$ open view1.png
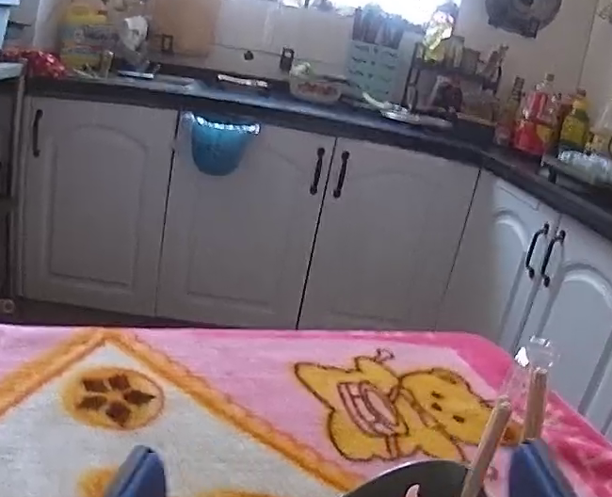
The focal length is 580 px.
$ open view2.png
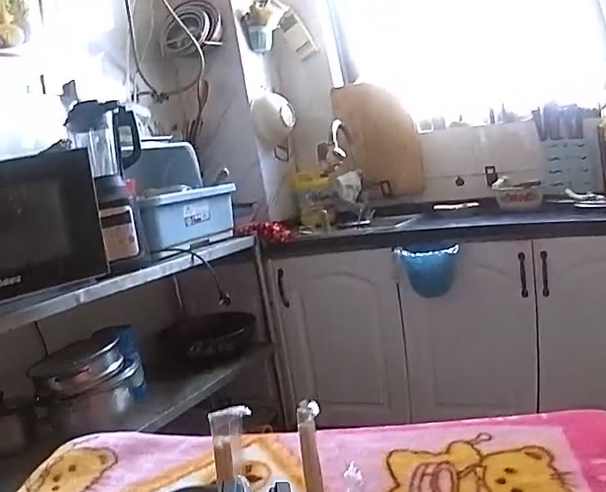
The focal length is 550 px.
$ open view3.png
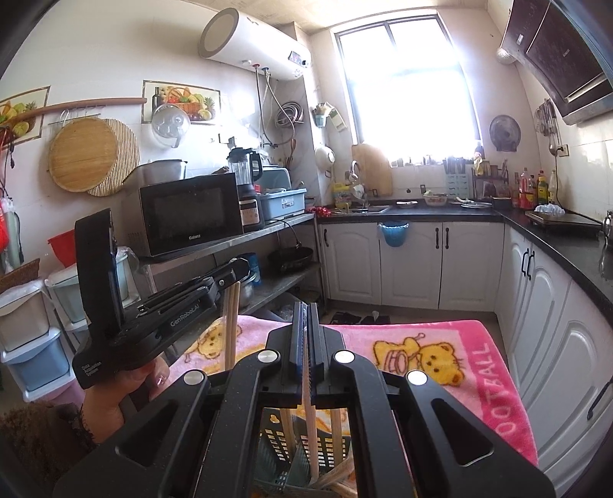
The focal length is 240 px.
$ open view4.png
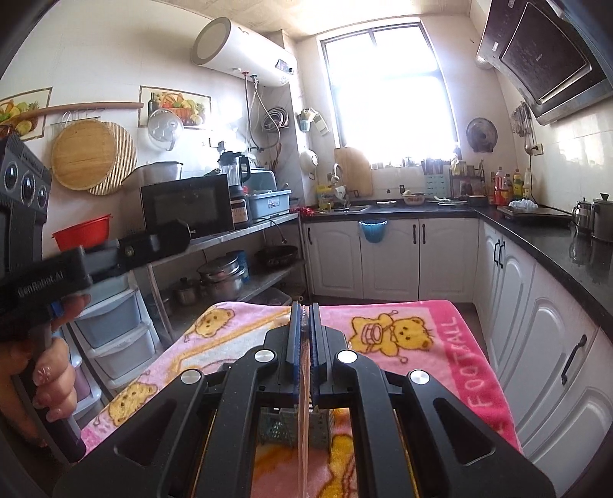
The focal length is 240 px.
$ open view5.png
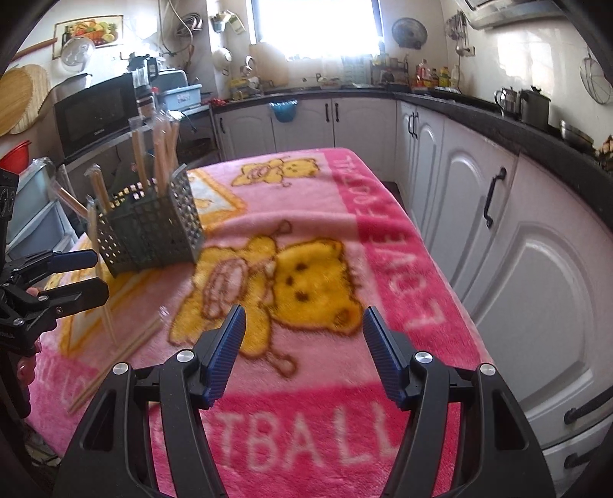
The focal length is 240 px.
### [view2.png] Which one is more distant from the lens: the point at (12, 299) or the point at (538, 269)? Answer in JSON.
{"result": "point at (538, 269)"}

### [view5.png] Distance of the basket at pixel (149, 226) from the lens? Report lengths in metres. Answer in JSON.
{"result_m": 0.26}

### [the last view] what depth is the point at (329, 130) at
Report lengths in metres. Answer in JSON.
{"result_m": 1.37}

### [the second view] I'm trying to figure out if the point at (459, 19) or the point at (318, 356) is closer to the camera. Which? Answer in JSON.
{"result": "point at (318, 356)"}

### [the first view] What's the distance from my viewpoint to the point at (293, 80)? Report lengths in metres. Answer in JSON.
{"result_m": 1.80}

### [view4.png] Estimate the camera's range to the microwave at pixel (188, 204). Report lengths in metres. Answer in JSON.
{"result_m": 0.86}

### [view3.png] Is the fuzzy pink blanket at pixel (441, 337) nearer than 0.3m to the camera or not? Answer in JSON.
{"result": false}

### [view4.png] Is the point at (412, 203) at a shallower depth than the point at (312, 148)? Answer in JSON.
{"result": true}

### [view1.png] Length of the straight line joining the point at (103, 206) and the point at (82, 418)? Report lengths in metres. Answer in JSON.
{"result_m": 1.14}

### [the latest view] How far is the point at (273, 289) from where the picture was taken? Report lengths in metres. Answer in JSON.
{"result_m": 0.25}

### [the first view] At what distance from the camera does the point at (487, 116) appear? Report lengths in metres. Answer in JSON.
{"result_m": 1.91}

